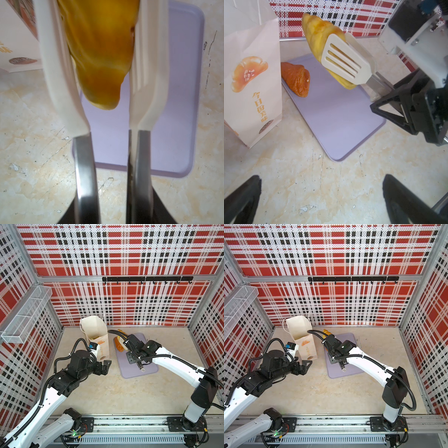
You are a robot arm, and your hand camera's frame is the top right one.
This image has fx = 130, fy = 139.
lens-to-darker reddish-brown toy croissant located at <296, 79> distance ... 40.3 centimetres
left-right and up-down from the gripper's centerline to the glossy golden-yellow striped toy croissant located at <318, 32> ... 0.3 centimetres left and 10.1 centimetres up
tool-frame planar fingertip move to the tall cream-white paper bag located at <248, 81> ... 10.4 centimetres left and 4.1 centimetres up
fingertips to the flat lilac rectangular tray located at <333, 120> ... 32.4 centimetres
